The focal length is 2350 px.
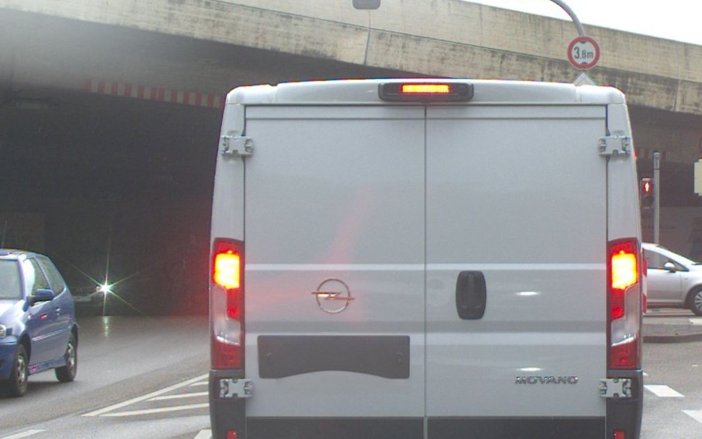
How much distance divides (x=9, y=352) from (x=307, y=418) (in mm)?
12327

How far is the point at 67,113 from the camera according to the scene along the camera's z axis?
55.0 m

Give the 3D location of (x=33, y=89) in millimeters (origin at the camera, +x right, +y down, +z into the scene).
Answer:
(-6556, -2654, 48839)

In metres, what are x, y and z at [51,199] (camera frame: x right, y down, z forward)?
(-10.05, -0.67, 79.48)

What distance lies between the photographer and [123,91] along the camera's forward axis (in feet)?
159

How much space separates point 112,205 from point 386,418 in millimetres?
69099

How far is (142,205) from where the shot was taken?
260 feet

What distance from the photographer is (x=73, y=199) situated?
261 feet

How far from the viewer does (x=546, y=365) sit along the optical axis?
35.3ft

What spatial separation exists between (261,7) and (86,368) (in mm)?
21595

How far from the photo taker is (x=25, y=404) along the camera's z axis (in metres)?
20.7

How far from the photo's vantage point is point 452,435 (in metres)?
10.7

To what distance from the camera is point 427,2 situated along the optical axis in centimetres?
5064

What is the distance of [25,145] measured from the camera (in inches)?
2578

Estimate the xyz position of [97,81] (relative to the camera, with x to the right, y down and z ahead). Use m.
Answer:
(-5.05, -2.74, 47.31)

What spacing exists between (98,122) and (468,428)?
46.9 m

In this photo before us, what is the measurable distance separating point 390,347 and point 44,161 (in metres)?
60.0
